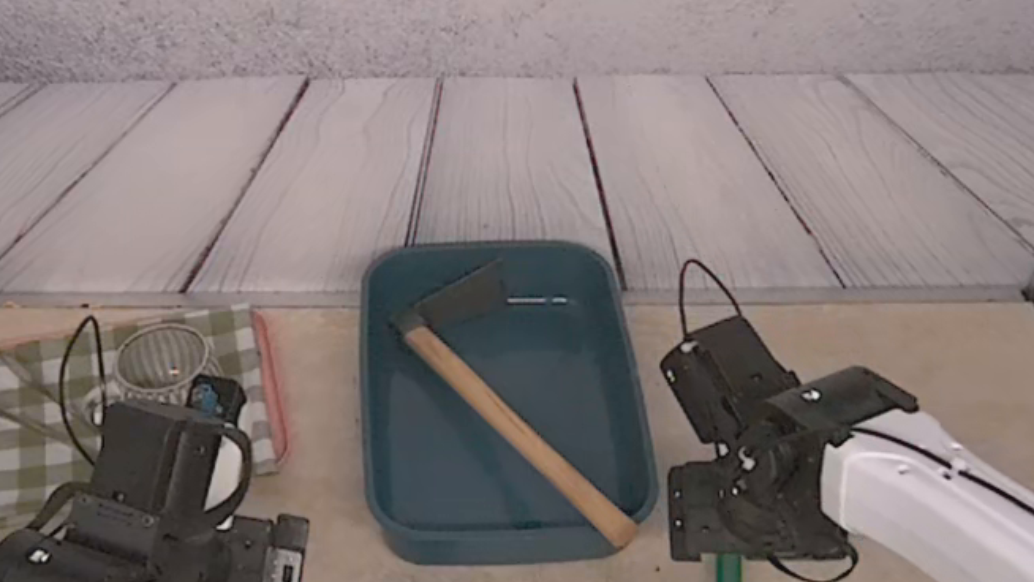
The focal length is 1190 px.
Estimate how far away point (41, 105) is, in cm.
110.2
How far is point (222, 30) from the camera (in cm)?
104.3
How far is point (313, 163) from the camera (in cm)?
114.7
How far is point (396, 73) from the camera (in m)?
1.080
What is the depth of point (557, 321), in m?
1.201
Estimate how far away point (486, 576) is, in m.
1.021
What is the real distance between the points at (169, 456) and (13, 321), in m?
0.685
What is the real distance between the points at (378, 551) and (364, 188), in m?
0.363
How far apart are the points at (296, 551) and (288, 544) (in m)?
0.010
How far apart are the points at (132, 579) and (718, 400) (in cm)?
37.2
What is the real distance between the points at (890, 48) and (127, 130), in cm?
69.9
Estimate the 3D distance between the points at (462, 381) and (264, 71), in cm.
33.4
